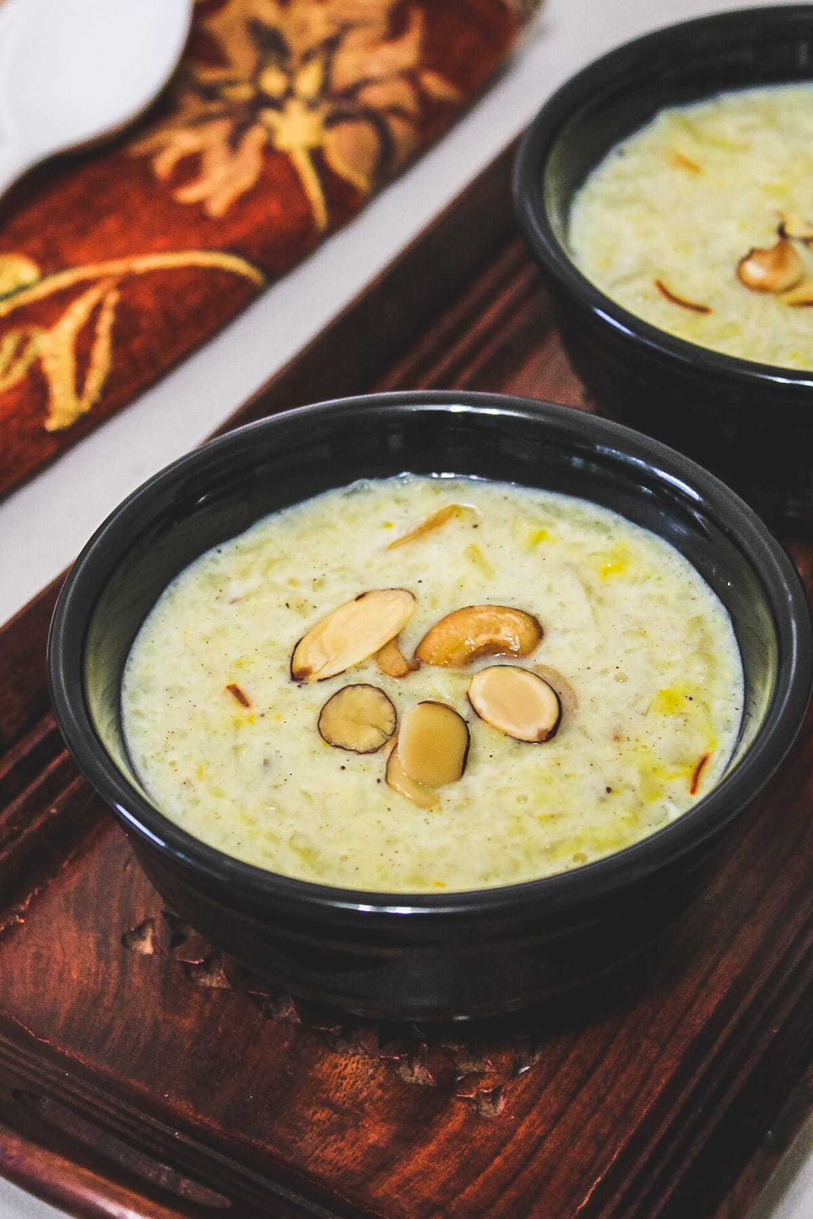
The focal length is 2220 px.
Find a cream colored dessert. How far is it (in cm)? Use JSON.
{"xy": [448, 705], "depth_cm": 35.3}
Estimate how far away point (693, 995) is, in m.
0.355
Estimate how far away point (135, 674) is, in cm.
36.4
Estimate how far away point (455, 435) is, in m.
0.387
